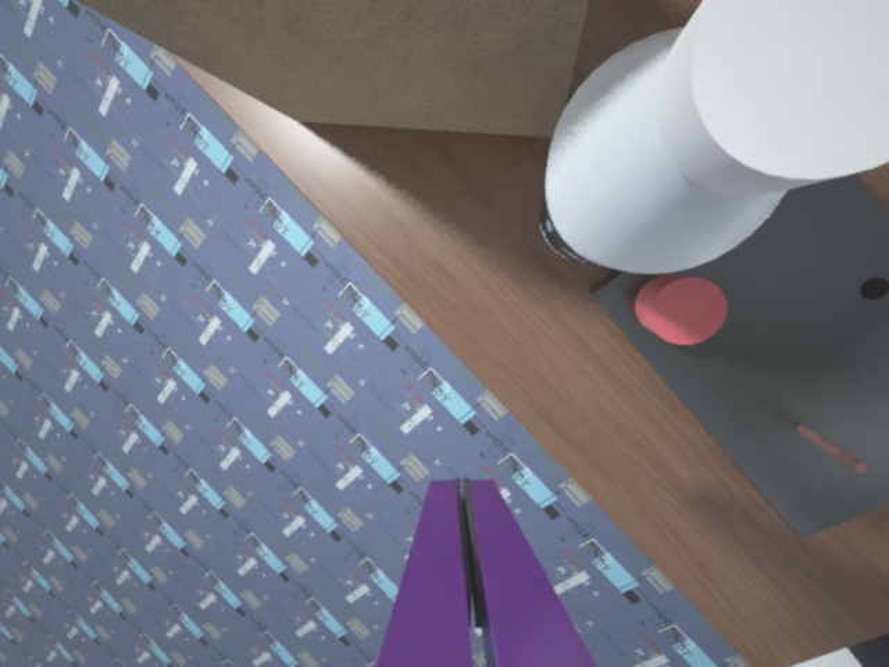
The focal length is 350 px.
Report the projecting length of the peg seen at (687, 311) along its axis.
About 1.0 inches.
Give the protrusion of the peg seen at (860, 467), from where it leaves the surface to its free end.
About 1.4 inches.
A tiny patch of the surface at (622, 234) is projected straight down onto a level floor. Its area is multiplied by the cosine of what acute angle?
About 66°.
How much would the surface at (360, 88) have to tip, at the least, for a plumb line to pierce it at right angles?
About 90°.
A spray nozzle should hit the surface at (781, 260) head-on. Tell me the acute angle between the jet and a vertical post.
About 0°.
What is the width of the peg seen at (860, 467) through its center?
About 0.2 inches.
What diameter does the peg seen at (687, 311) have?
About 1.3 inches.
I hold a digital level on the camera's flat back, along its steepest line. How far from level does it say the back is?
About 19°.
